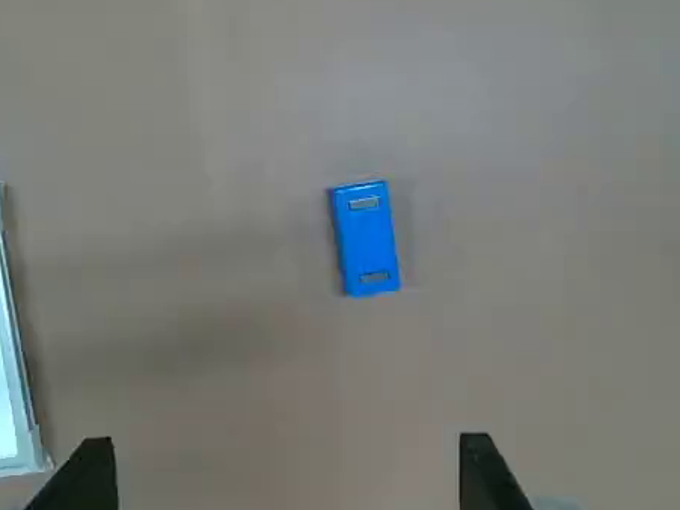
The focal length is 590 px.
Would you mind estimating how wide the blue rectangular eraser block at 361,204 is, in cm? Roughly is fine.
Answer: I'd estimate 6 centimetres.
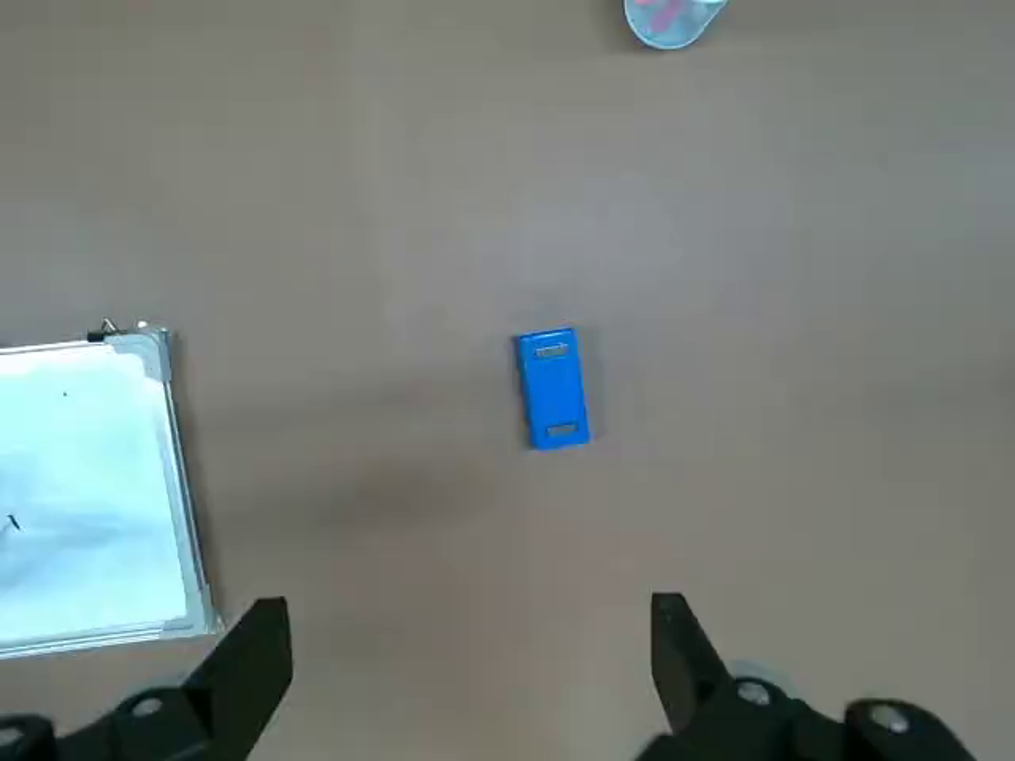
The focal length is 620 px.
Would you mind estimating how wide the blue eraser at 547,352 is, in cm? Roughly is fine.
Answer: I'd estimate 6 centimetres.
